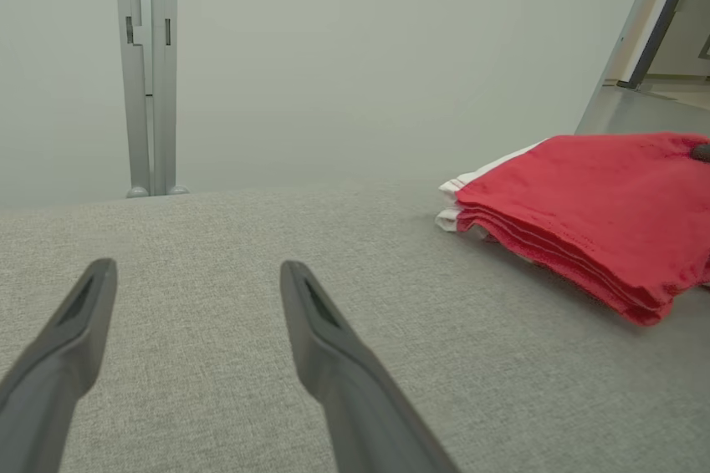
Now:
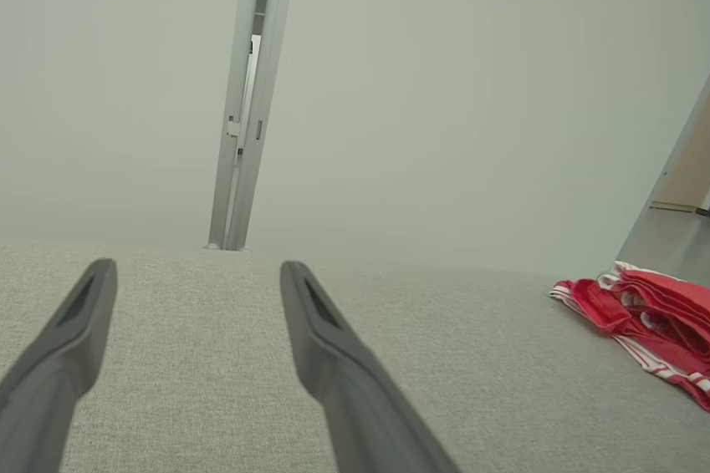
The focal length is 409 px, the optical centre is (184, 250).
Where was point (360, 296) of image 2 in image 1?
[322, 236]
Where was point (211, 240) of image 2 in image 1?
[134, 179]
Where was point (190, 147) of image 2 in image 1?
[83, 65]
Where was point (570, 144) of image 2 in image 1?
[528, 13]
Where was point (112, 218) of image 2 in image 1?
[3, 173]
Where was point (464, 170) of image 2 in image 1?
[416, 57]
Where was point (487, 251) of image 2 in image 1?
[444, 149]
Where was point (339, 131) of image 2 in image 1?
[269, 22]
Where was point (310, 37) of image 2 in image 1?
out of view
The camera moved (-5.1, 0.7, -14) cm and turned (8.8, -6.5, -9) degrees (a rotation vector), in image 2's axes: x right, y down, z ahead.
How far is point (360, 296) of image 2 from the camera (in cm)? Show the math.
Match in image 1: (322, 236)
Lens distortion: small
Corrected for the turn = (322, 236) rotated by (-8.8, 6.5, 9) degrees = (373, 327)
Parallax in y = 327 − 296 = 31 px
Pixels from centre = 327 − 250 = 77 px
Depth = (focal length × move down − pixels from centre × move ahead) / parallax = (409 × 0.7 − 77 × (-14)) / 31 = (286.3 − (-1078)) / 31 = 1364.3 / 31 = 44.0 cm
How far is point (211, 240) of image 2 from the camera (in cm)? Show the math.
Match in image 1: (134, 179)
Lens distortion: small
Corrected for the turn = (134, 179) rotated by (-8.8, 6.5, 9) degrees = (188, 239)
Parallax in x = 188 − 211 = -23 px
Pixels from centre = 188 − 184 = 4 px
Depth = (focal length × move right − pixels from centre × move ahead) / parallax = (409 × (-5.1) − 4 × (-14)) / (-23) = (-2085.9 − (-56)) / (-23) = -2029.9 / (-23) = 88.3 cm
